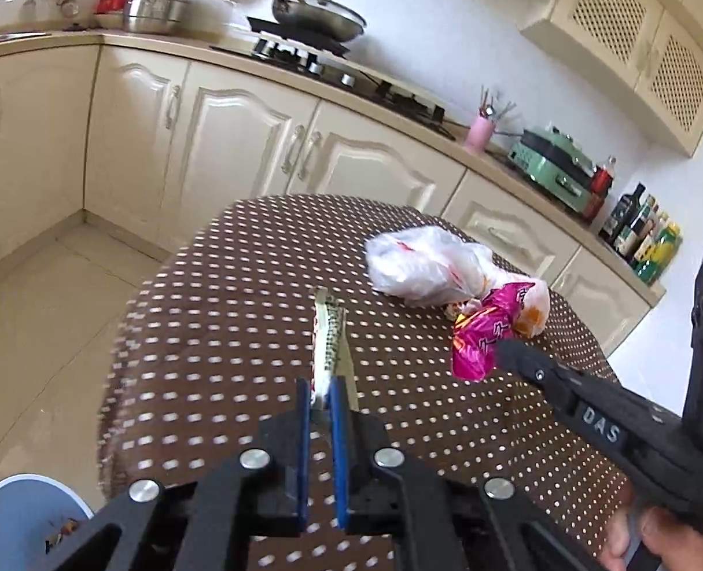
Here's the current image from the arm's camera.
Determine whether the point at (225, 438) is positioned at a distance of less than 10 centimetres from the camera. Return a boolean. False
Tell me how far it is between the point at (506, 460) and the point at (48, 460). In the real scene, the point at (506, 460) and the point at (48, 460) are separated by 90.8 centimetres, point to point.
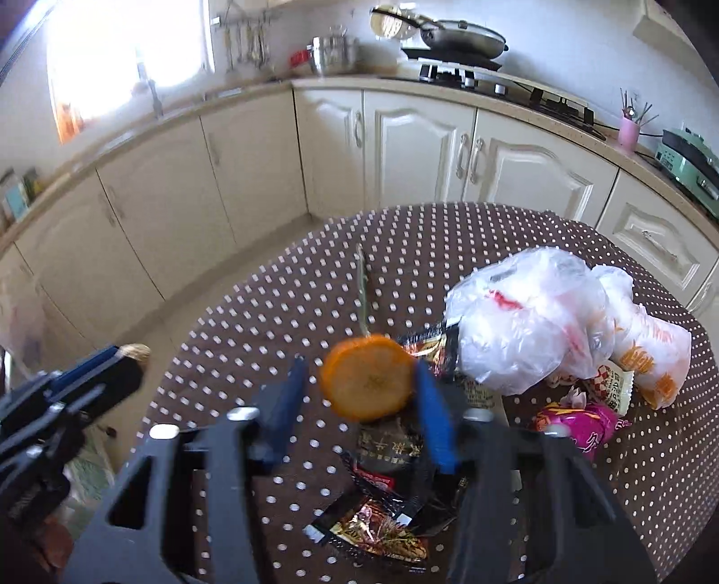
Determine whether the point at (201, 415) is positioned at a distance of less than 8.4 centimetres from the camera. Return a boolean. False
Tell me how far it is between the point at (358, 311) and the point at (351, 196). In the real scene, the point at (358, 311) and the point at (351, 196) are separated by 104.6 centimetres, point to point.
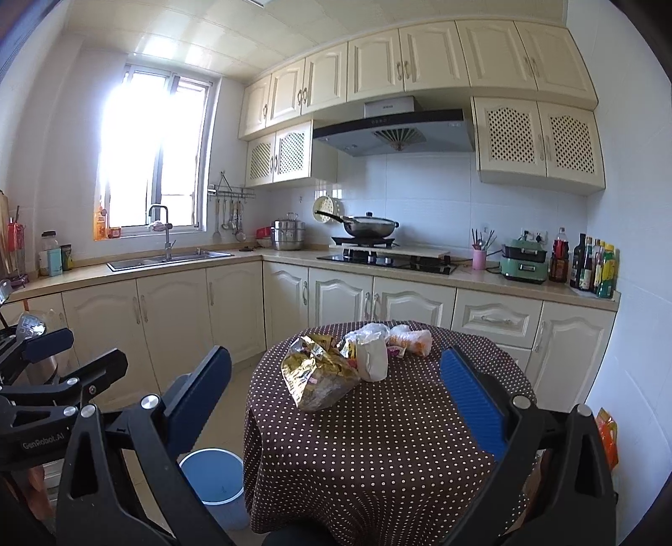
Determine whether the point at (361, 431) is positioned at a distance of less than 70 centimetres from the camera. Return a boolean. True
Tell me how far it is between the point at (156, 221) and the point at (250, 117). In the real scene, the point at (156, 221) and the point at (250, 117) are separated by 119.0 centimetres, point to point.
